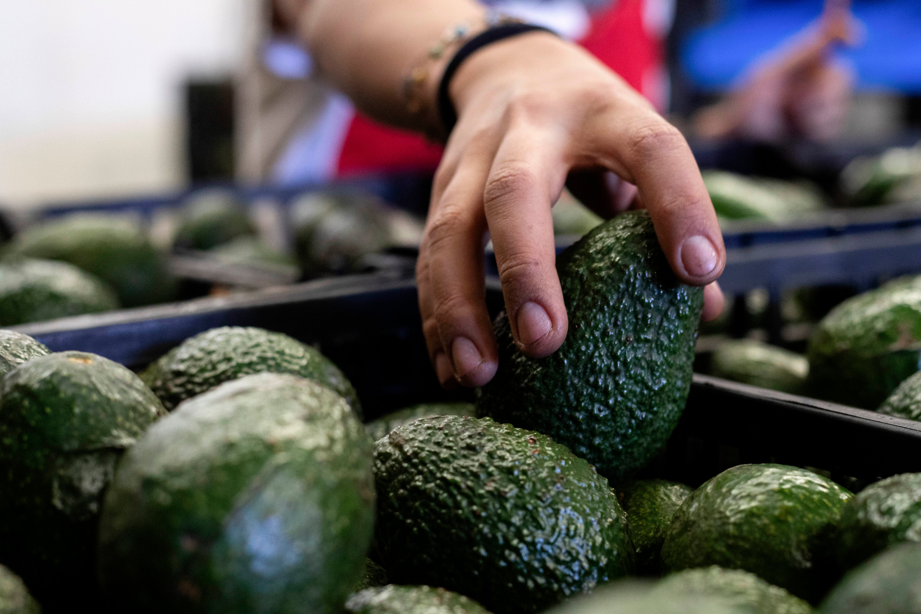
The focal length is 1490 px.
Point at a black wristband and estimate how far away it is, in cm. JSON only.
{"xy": [463, 55], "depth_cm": 67.0}
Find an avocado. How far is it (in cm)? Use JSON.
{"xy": [55, 481], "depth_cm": 41.9}
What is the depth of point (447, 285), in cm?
53.1
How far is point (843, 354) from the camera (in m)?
0.588
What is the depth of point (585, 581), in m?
0.452
